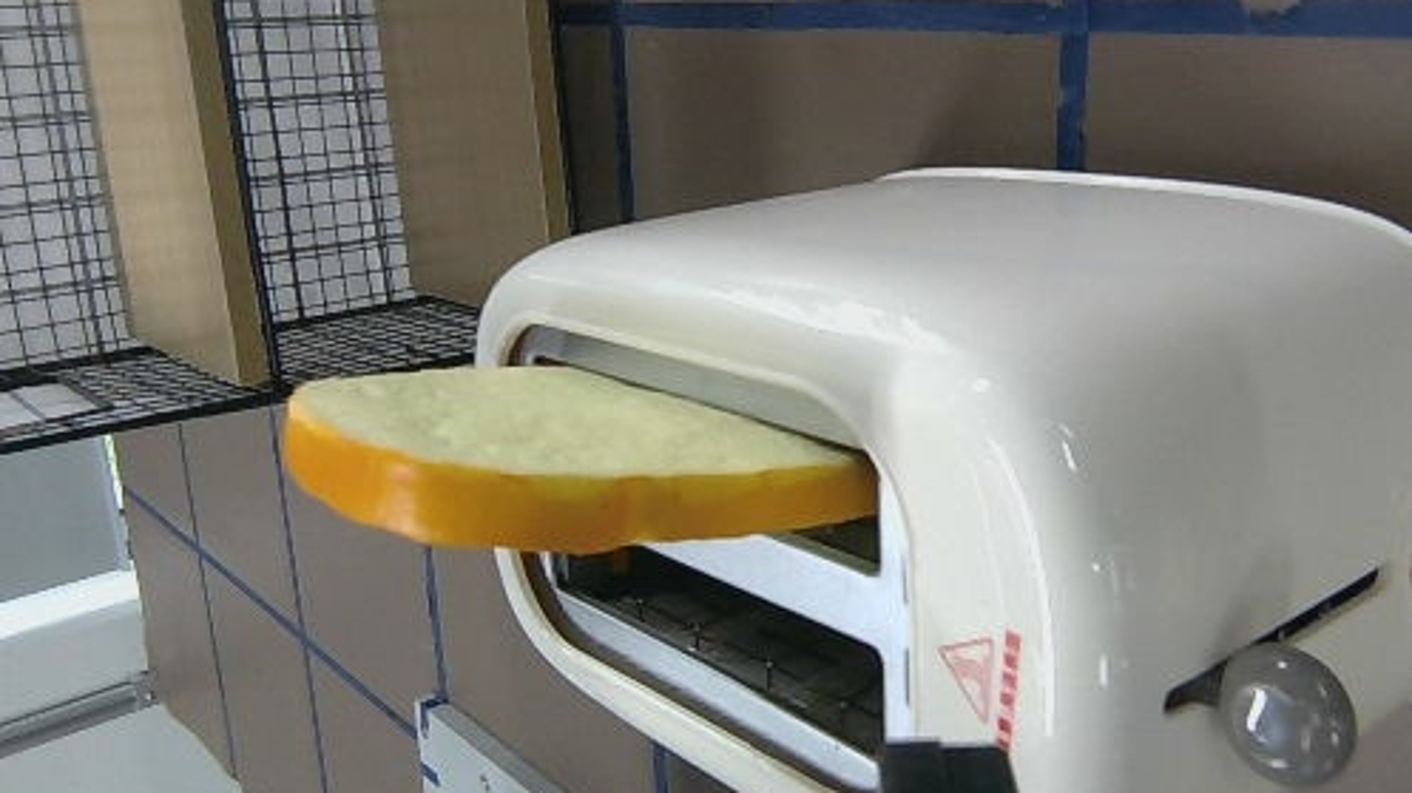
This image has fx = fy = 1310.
### Would the round lever knob near 1285,706 go between two walls 50 mm apart? Return a boolean.
True

